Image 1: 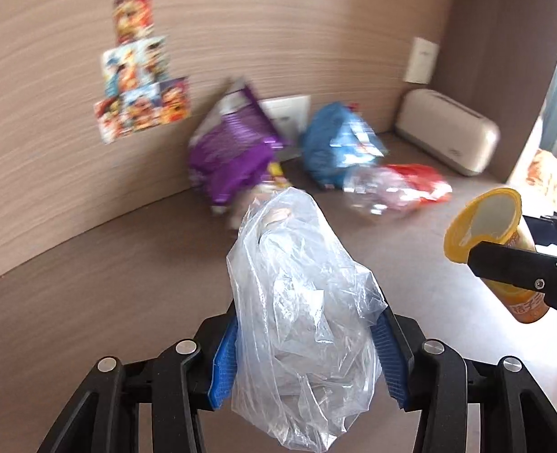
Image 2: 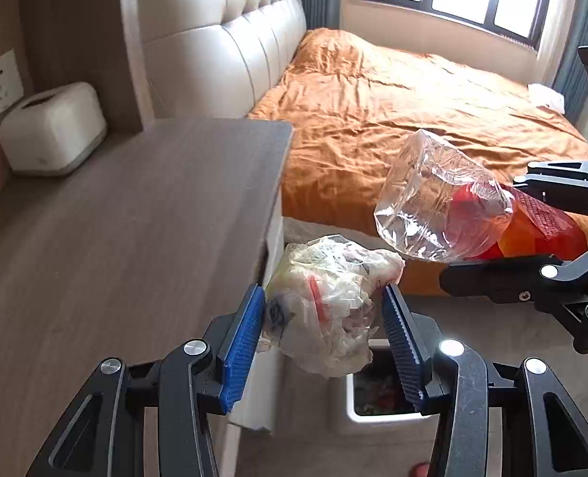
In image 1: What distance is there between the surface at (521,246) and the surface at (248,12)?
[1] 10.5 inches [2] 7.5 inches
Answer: 1
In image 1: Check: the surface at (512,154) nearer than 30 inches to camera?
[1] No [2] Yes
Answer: 2
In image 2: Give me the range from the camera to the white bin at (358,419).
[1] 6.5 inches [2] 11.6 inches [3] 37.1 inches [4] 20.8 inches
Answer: 4
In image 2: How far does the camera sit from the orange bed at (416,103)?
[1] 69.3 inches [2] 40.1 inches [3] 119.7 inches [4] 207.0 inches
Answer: 2
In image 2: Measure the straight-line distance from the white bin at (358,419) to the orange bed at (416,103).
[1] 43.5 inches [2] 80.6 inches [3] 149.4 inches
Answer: 1
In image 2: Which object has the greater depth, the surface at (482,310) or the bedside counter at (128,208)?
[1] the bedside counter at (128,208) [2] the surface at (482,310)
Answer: 2
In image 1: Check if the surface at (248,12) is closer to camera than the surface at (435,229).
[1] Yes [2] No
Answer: 1
